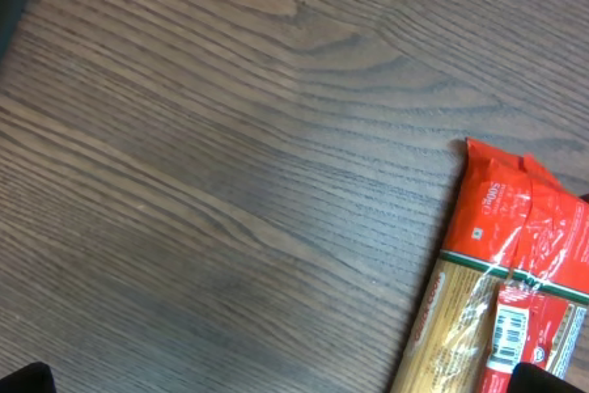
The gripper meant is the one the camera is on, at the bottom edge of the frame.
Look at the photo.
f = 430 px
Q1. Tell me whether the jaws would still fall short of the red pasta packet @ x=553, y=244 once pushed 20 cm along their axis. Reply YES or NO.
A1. NO.

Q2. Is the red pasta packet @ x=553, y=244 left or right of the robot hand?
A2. Right.

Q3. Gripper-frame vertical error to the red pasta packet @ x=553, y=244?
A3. Down 2.5 cm.

